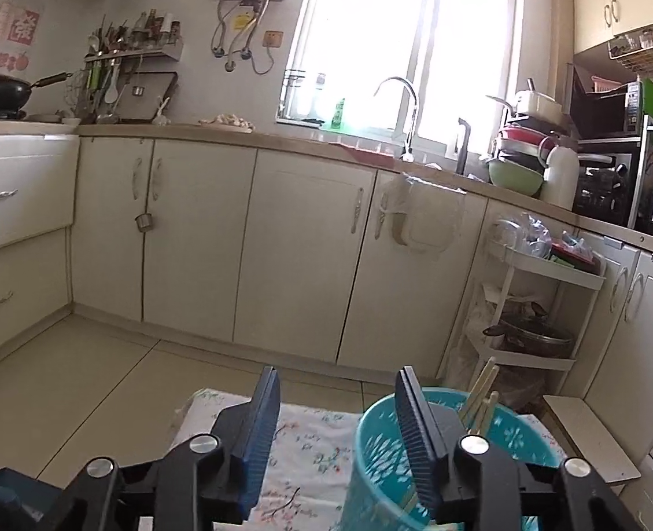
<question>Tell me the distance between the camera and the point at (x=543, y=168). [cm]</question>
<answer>113 centimetres.</answer>
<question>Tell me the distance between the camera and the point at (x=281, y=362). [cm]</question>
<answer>122 centimetres.</answer>
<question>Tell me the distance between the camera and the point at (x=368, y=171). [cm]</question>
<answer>104 centimetres.</answer>
